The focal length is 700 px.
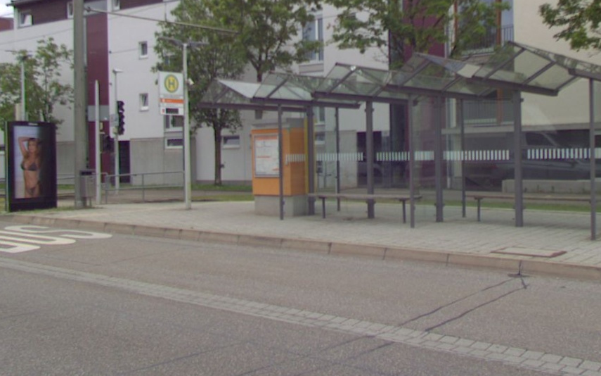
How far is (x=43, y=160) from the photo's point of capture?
19.2 metres

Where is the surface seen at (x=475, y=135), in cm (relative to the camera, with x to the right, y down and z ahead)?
(686, -201, 2752)

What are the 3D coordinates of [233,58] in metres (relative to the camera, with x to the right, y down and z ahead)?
(-2.97, -5.58, 30.95)

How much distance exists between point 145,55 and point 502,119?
19.8 meters

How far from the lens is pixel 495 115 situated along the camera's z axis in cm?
2982

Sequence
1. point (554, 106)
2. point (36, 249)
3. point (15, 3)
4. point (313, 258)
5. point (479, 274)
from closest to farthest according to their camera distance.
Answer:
point (479, 274) < point (313, 258) < point (36, 249) < point (554, 106) < point (15, 3)

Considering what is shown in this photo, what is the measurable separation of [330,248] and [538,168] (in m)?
16.4

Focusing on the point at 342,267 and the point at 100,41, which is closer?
the point at 342,267

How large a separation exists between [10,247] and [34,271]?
310 centimetres

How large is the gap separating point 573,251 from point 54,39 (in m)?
37.5

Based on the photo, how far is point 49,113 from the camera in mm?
38423

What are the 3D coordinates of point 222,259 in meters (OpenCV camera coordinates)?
(-1.17, 1.03, 10.55)

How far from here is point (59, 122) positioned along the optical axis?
40.8 m

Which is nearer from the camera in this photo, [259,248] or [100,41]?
[259,248]

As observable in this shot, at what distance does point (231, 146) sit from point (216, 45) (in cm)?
545

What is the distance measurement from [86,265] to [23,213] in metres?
8.90

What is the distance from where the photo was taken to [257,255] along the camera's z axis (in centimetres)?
1080

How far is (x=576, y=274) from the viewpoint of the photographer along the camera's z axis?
26.7ft

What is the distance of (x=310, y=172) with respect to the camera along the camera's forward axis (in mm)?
14405

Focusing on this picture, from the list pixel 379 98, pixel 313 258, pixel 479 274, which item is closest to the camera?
pixel 479 274

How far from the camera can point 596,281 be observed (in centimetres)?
799

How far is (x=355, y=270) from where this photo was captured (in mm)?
9369

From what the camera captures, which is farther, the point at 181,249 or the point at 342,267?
the point at 181,249
